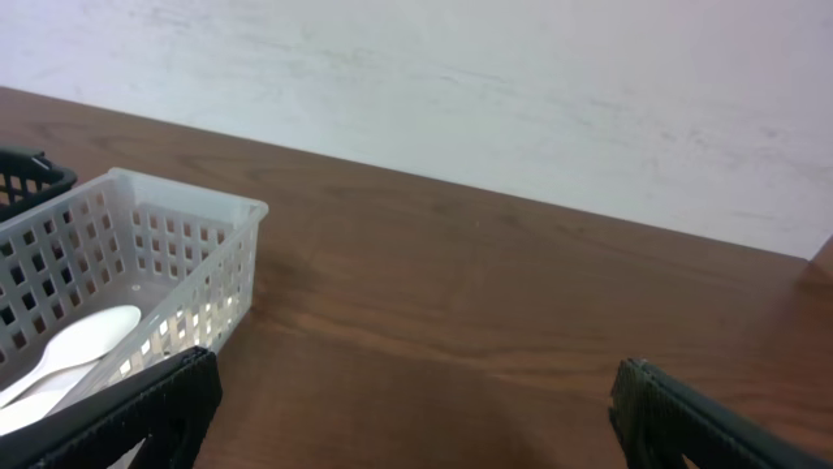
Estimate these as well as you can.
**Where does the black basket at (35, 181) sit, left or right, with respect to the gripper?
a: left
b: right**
a

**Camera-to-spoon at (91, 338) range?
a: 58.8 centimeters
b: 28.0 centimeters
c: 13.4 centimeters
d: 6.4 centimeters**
b

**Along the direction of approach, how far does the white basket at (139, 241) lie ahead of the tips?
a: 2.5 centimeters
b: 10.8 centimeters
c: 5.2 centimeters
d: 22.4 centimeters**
d

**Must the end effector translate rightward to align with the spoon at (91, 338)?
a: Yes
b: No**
b

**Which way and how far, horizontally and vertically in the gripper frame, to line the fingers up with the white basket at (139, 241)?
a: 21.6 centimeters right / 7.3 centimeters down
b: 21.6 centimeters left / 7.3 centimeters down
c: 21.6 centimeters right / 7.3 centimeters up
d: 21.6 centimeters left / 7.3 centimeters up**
b

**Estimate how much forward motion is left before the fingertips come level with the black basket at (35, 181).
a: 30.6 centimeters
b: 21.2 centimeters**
b

